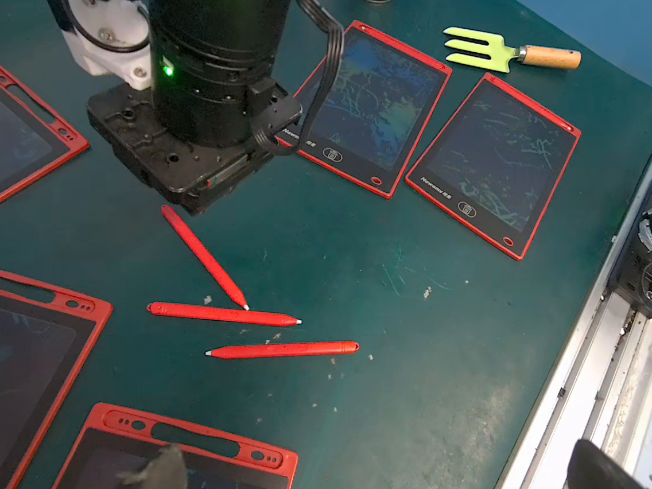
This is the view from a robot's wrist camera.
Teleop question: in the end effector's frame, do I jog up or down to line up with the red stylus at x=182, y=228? Move the gripper down.
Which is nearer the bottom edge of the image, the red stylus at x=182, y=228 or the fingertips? The fingertips are nearer the bottom of the image than the red stylus at x=182, y=228.
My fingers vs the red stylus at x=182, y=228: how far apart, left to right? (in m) Looks like 0.163 m to the left.
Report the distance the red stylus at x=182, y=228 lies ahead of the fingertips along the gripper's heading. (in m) Around 0.230 m to go.
